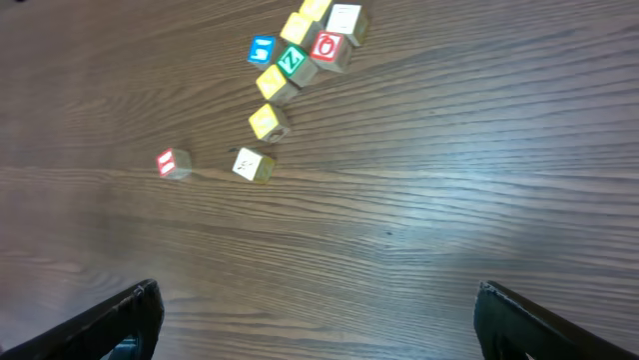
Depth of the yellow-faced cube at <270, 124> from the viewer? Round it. 35 cm
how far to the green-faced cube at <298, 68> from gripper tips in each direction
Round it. left 2 cm, up 3 cm, forward 29 cm
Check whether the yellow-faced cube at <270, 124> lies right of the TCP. no
